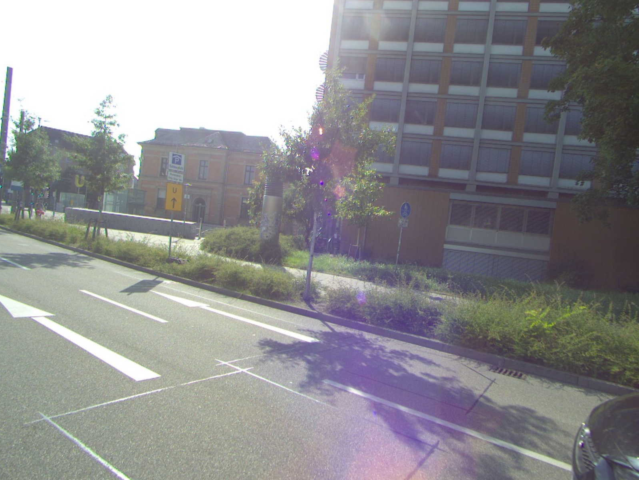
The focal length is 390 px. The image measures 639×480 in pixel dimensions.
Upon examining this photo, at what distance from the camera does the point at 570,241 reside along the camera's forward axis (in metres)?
21.5

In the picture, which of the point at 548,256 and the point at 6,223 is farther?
the point at 6,223

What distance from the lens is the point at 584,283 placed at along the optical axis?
19713 millimetres

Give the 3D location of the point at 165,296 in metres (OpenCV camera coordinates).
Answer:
(-3.40, 1.19, 8.81)

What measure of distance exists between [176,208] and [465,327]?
1014 cm

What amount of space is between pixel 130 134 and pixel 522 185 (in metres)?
30.7

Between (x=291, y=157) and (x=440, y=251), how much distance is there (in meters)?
16.7

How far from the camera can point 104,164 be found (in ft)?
55.0

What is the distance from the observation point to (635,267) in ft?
67.5

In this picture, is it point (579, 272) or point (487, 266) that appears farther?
point (487, 266)

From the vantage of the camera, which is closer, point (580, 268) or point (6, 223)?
point (580, 268)

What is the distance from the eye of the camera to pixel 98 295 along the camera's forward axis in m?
7.93

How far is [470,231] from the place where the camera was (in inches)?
912

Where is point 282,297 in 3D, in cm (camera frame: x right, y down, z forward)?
(-88, 135, 960)

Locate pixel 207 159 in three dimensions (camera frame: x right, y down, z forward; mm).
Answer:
(-14634, -10039, 52451)

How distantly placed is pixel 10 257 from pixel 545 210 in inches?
956

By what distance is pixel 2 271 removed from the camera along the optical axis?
30.6ft

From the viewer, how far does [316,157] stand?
29.0ft

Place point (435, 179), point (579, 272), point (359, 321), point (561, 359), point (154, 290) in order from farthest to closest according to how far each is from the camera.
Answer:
point (435, 179) → point (579, 272) → point (154, 290) → point (359, 321) → point (561, 359)

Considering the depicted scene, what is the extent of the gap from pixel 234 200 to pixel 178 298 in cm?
4474

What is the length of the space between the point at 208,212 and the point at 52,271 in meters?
42.7

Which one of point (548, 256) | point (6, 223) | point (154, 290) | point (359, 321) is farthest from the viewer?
point (6, 223)

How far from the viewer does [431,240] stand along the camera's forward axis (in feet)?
77.2
